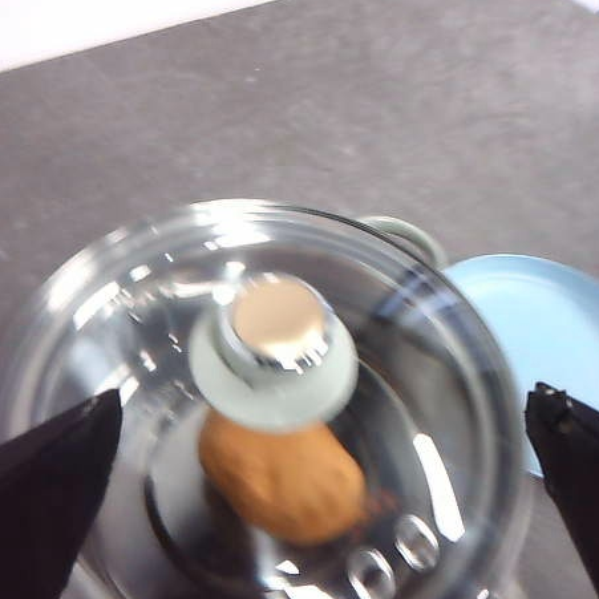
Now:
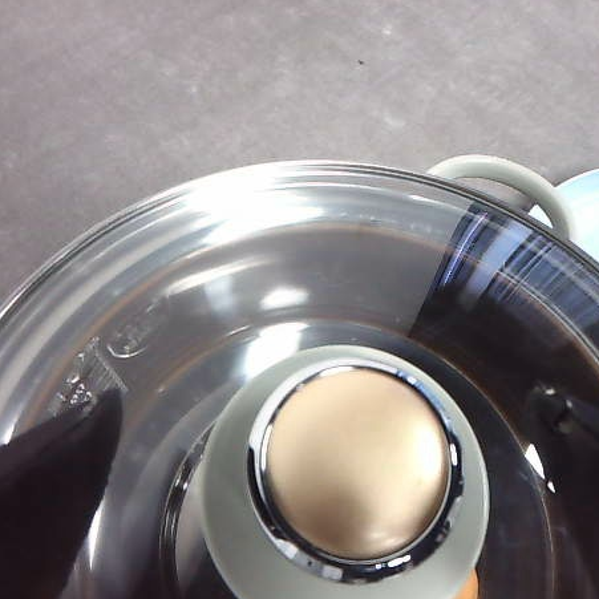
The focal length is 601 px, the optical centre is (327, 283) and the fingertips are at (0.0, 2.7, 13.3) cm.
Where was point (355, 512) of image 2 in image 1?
[275, 337]
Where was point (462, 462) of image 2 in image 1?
[333, 334]
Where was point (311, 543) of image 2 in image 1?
[255, 352]
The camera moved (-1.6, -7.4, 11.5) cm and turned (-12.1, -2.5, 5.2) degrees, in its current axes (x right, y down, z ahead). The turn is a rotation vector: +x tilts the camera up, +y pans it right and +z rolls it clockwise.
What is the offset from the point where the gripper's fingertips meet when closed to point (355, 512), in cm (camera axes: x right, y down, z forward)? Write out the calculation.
In image 1: (275, 337)
Lens distortion: small
Without the rotation = (275, 337) rotated by (12.1, 2.5, -5.2) degrees = (301, 213)
Disparity in y = 213 - 512 = -299 px
Pixels from centre = 213 - 283 = -70 px
Depth = (focal length * move down - pixels from centre * move ahead) / disparity = (601 * (-7.4) - (-70) * 11.5) / (-299) = (-4447.4 - (-805)) / (-299) = -3642.4 / (-299) = 12.2 cm
Right of the camera = (x - centre x) * depth / focal length = (355 - 327) * 12.2 / 601 = 0.6 cm
Down from the camera = (y - centre y) * depth / focal length = (512 - 283) * 12.2 / 601 = 4.6 cm
From the fingertips = (right, down, depth) - fingertips = (0.6, 4.6, 12.2) - (0.0, 2.7, 13.3) = (0.6, 1.9, -1.1) cm
If I closed now, would that point be between the fingertips? maybe
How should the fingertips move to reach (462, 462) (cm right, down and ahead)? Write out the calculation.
In image 1: (333, 334)
Lens distortion: small
Without the rotation = (333, 334) rotated by (12.1, 2.5, -5.2) degrees = (358, 205)
Disparity in y = 205 - 462 = -257 px
Pixels from centre = 205 - 283 = -78 px
Depth = (focal length * move down - pixels from centre * move ahead) / disparity = (601 * (-7.4) - (-78) * 11.5) / (-257) = (-4447.4 - (-897)) / (-257) = -3550.4 / (-257) = 13.8 cm
Right of the camera = (x - centre x) * depth / focal length = (462 - 327) * 13.8 / 601 = 3.1 cm
Down from the camera = (y - centre y) * depth / focal length = (462 - 283) * 13.8 / 601 = 4.1 cm
From the fingertips = (right, down, depth) - fingertips = (3.1, 4.1, 13.8) - (0.0, 2.7, 13.3) = (3.1, 1.4, 0.5) cm
If I closed now, would that point be between the fingertips? maybe
